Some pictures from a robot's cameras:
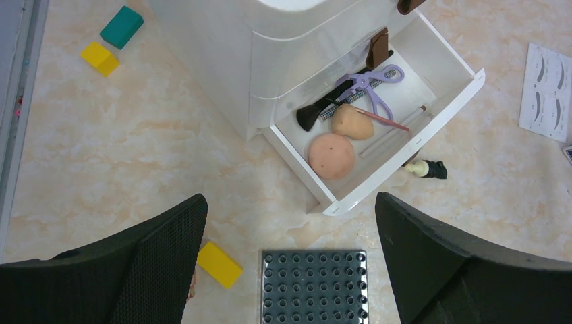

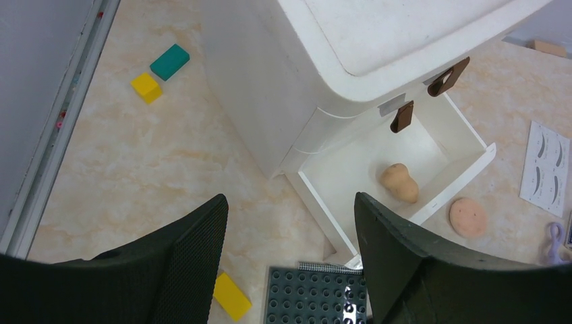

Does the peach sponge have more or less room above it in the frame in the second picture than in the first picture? more
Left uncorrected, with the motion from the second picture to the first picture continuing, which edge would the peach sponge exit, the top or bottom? top
